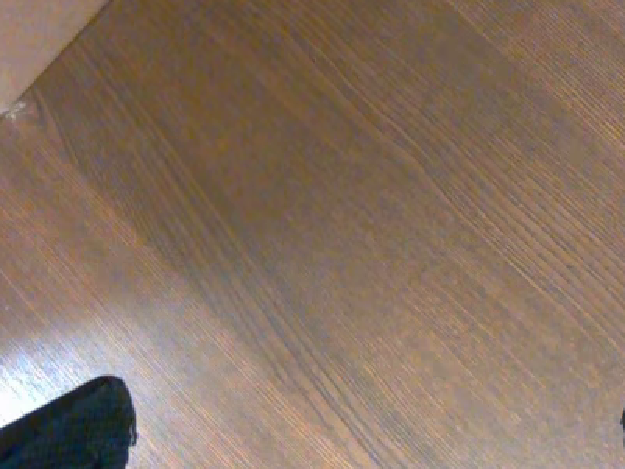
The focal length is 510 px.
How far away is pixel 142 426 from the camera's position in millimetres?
391

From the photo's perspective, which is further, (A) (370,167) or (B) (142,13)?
(B) (142,13)

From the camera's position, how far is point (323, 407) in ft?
1.182

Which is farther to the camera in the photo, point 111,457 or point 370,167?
point 370,167

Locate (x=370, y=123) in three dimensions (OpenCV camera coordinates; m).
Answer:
(0.043, -0.081, 0.365)

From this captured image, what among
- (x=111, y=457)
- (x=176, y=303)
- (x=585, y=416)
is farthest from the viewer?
(x=176, y=303)

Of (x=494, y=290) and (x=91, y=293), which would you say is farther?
(x=91, y=293)

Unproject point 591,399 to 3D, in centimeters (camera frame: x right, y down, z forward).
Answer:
(18.6, 11.1, 31.7)

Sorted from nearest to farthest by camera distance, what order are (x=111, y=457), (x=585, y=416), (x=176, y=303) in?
(x=111, y=457) < (x=585, y=416) < (x=176, y=303)

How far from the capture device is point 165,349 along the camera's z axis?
39.1 centimetres

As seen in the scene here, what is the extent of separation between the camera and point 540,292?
0.329m

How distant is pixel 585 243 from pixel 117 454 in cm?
31.8

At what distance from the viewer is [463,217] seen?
1.132ft

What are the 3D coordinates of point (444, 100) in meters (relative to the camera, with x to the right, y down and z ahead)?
(0.096, -0.097, 0.353)

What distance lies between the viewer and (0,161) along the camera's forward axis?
43.4 cm

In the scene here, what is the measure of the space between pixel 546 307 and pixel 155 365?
0.283 metres

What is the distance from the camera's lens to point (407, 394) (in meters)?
0.347

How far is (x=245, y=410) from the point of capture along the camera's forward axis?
0.374 metres

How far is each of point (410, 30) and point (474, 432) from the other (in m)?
0.289

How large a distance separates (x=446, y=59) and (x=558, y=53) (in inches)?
3.14

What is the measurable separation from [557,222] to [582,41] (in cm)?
13.1

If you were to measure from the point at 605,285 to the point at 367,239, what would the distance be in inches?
6.58

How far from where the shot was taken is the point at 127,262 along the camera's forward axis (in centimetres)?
40.2
